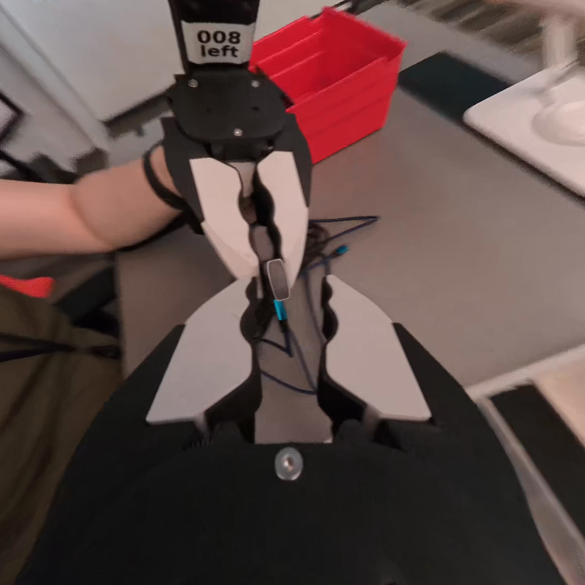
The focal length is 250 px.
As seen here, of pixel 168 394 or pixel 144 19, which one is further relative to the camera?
pixel 144 19

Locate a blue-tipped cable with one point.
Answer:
(279, 310)

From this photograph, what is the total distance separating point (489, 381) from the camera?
226 mm

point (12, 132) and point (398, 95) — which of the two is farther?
point (12, 132)

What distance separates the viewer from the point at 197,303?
337 millimetres

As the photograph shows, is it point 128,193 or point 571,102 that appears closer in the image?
point 128,193

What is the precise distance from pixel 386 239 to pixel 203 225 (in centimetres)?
24.2

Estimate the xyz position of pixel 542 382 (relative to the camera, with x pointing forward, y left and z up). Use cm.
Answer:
(21.6, -22.0, -7.9)

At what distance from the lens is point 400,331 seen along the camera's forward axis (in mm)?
90

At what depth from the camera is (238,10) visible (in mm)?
124

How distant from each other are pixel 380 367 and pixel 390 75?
415 millimetres

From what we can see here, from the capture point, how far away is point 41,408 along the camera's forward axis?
0.961ft

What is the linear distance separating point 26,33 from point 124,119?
651 millimetres

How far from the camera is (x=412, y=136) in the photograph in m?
0.379

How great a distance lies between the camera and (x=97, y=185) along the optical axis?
318 mm

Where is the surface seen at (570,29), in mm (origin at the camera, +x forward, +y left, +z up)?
(277, -313, 297)

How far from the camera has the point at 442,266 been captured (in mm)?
282

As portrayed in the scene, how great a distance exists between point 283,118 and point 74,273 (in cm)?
195.0
